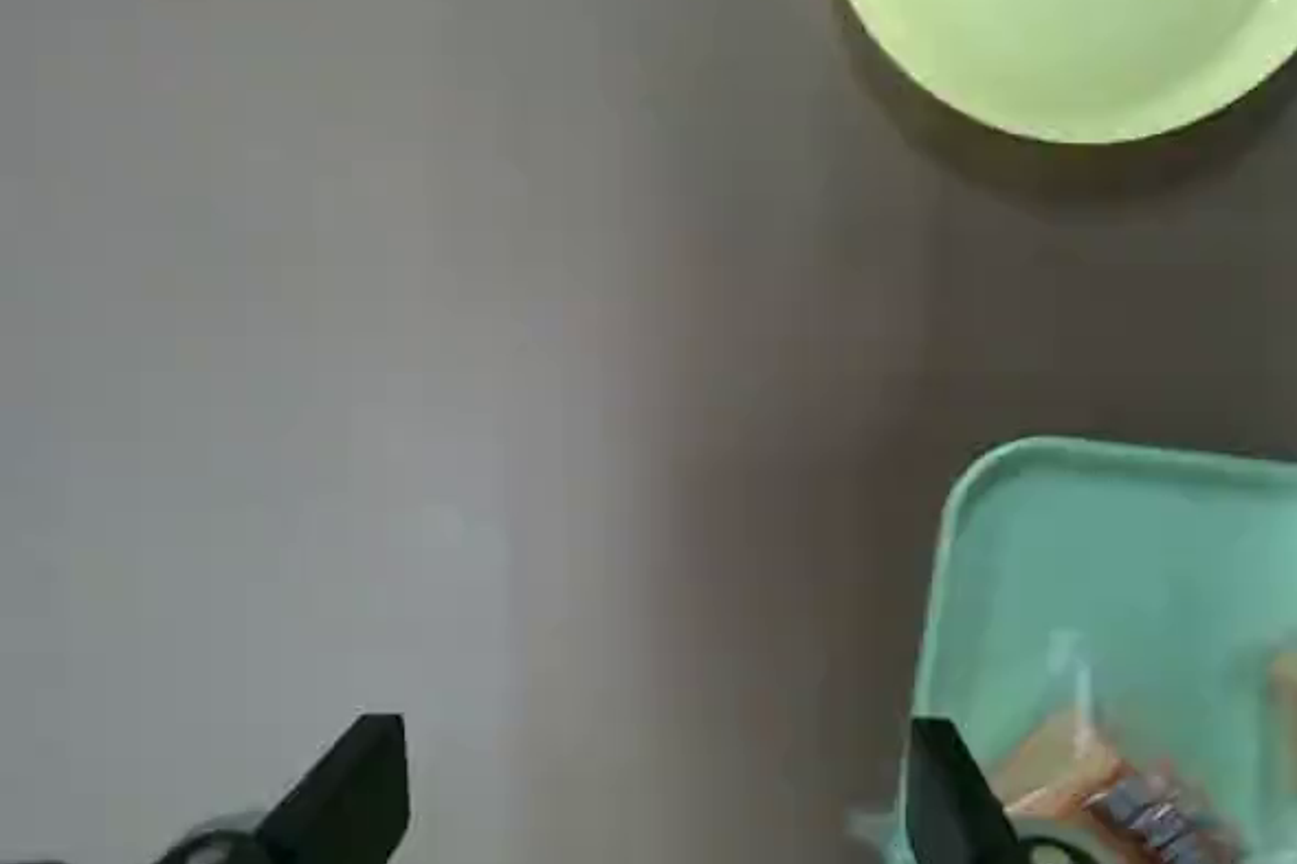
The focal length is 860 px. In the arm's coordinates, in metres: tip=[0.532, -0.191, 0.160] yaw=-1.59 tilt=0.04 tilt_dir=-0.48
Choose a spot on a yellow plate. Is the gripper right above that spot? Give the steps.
Yellow plate: at (1102, 16)
Spot straight below the gripper: (684, 552)
Gap right in the picture ≈ 0.148 m
Gap up in the picture ≈ 0.190 m
Picture right, in the arm's axes = (cos(yaw), sin(yaw)) = (cos(-1.59), sin(-1.59)) = (-0.019, -1.000)
Picture up, in the arm's axes = (-sin(yaw), cos(yaw)) = (1.000, -0.019)
Move = gap right × picture right + gap up × picture up = 0.148 × (-0.019, -1.000) + 0.190 × (1.000, -0.019) = (0.187, -0.152) m
New position = tip + move = (0.532, -0.191) + (0.187, -0.152) = (0.719, -0.343) m
Length of the move = √(0.187² + (-0.152)²) = 0.241 m
Lined up (within 0.02 m)? 0.241 ≥ 0.02, so no
